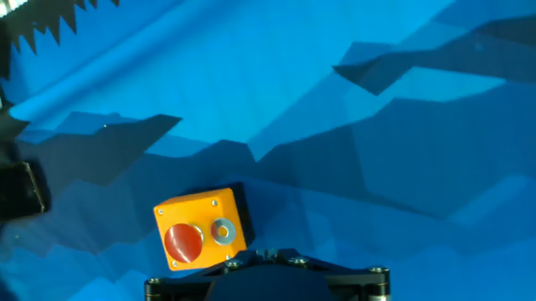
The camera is 39.3 cm above the table.
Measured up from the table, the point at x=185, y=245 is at 8.4 cm.
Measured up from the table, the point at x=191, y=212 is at 6.5 cm.
